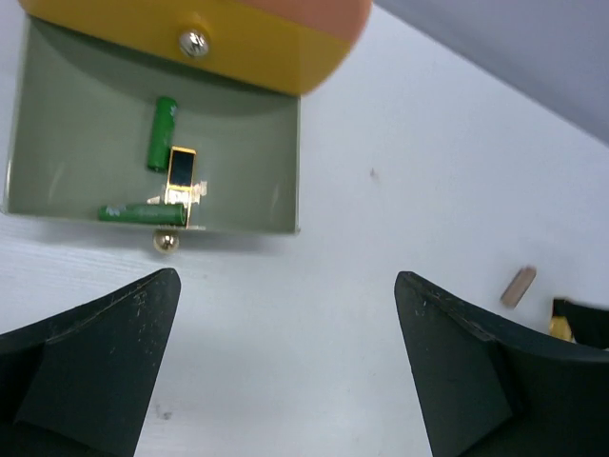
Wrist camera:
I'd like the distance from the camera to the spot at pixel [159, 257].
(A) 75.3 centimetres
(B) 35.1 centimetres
(B)
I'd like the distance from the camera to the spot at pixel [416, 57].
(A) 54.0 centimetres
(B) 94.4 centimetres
(A)
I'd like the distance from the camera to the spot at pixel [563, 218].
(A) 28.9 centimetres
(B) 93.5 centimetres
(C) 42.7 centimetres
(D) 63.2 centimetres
(D)
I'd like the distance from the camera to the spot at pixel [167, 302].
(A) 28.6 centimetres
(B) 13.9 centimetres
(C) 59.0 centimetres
(B)
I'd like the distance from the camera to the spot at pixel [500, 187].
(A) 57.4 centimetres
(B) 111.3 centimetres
(A)
